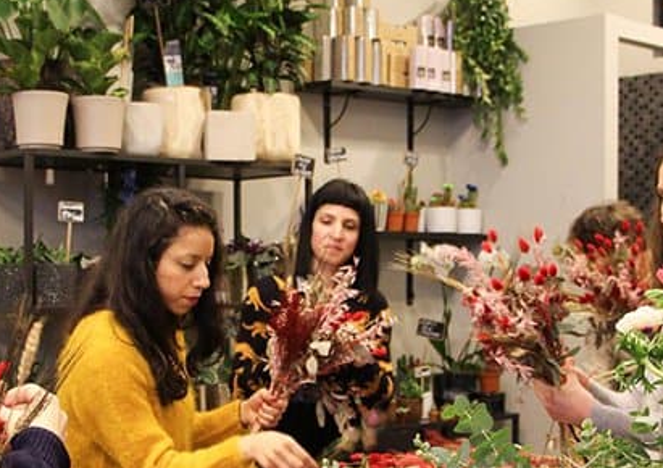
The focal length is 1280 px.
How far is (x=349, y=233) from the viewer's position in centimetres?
378

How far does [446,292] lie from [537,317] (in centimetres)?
383

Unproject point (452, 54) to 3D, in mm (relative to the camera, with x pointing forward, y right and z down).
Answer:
(6091, 560, -832)

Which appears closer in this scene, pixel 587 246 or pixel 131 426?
pixel 131 426

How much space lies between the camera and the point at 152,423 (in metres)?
2.60

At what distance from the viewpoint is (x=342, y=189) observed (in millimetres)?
3791

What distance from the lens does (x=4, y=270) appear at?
4.32 meters

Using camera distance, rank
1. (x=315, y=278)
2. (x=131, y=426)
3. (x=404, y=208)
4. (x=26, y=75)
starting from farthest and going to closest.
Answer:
(x=404, y=208) → (x=26, y=75) → (x=315, y=278) → (x=131, y=426)

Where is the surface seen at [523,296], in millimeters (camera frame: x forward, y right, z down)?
(2534, 375, 123)

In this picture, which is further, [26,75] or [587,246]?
[26,75]

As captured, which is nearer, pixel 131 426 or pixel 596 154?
pixel 131 426

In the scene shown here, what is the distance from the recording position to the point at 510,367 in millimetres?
2523

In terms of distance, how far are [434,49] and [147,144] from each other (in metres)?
1.85

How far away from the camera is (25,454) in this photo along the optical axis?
1448 millimetres

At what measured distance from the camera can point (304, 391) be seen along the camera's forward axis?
10.8 feet

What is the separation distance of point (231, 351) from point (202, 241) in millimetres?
2226

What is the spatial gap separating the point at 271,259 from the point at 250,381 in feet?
5.02

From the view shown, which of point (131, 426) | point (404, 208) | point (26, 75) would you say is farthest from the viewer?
point (404, 208)

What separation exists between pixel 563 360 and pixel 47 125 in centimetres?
231

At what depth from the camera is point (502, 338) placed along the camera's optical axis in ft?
8.23

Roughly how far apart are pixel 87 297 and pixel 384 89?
315 centimetres

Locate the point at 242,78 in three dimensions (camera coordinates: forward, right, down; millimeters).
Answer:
(5004, -344, -599)

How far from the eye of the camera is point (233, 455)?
2577mm
